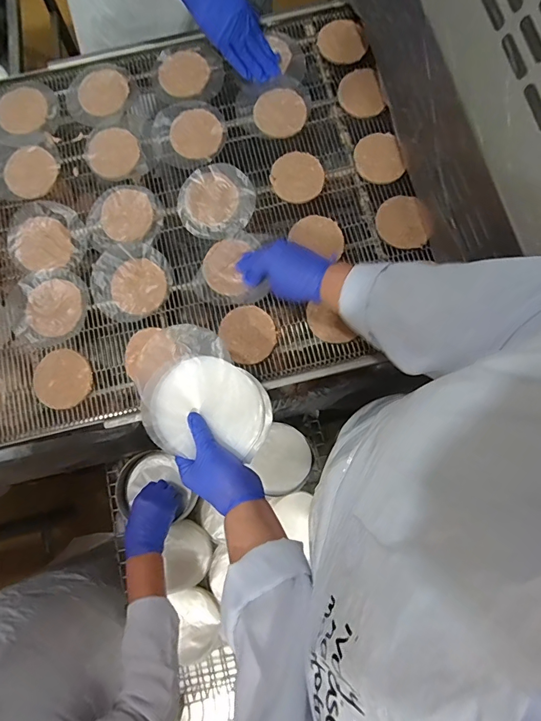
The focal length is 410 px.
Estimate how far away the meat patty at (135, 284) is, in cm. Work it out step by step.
Edges: (141, 257), (140, 318)
True span ≈ 9.1 cm
Span in the image = √((141 − 140)² + (318 − 257)²) = 61 px
Distance = focal length × true span ÷ span in the image = 410 × 9.1 ÷ 61 = 61.2 cm
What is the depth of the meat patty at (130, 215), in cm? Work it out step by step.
Edges: (100, 215), (154, 215)
True span ≈ 8.5 cm
Span in the image = 154 − 100 = 54 px
Distance = focal length × true span ÷ span in the image = 410 × 8.5 ÷ 54 = 64.5 cm
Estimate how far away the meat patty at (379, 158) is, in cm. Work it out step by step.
Edges: (353, 159), (402, 159)
True span ≈ 7.7 cm
Span in the image = 402 − 353 = 49 px
Distance = focal length × true span ÷ span in the image = 410 × 7.7 ÷ 49 = 64.4 cm
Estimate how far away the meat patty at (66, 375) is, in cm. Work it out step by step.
Edges: (64, 348), (64, 410)
True span ≈ 9.0 cm
Span in the image = 410 − 348 = 62 px
Distance = focal length × true span ÷ span in the image = 410 × 9.0 ÷ 62 = 59.5 cm
